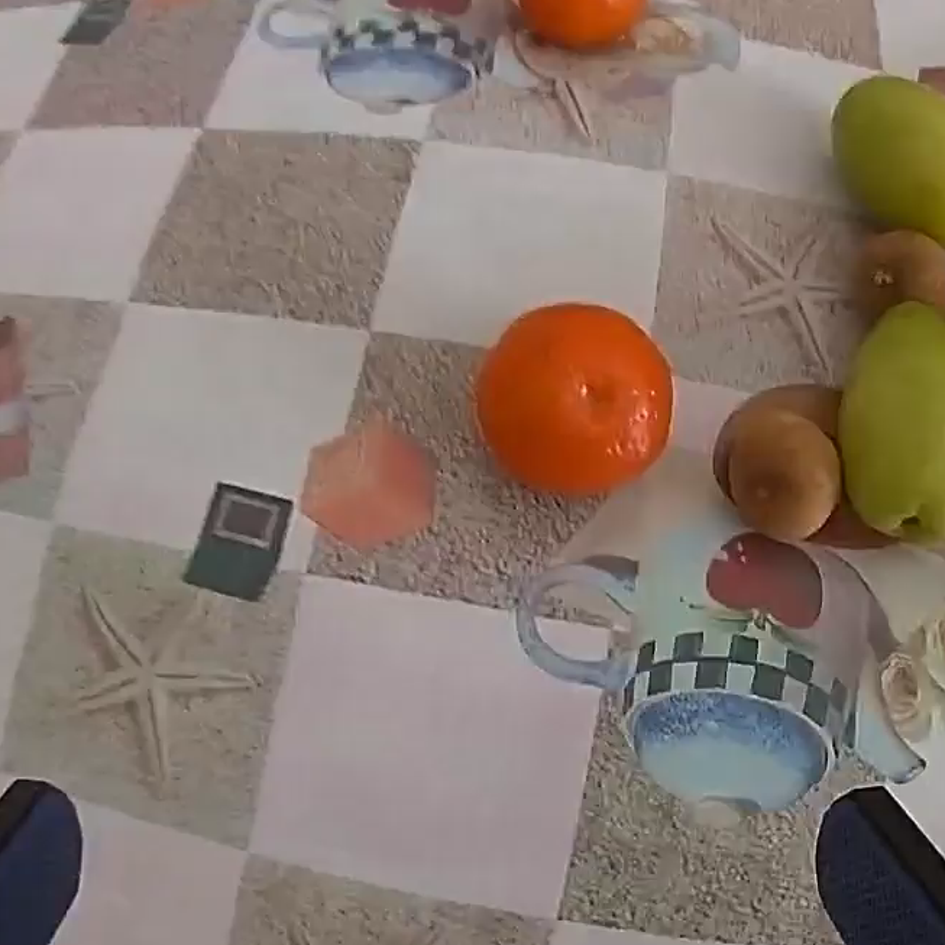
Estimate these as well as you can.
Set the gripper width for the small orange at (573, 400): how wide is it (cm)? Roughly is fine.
About 4 cm, judging by the image.
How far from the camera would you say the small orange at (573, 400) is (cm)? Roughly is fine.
Somewhere near 17 cm.
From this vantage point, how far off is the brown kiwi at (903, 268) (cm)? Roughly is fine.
Its depth is about 18 cm.
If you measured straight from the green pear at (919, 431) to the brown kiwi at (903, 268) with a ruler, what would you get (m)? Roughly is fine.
Estimated: 0.05 m.
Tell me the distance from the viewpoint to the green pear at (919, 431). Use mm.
The green pear at (919, 431) sits about 159 mm away.
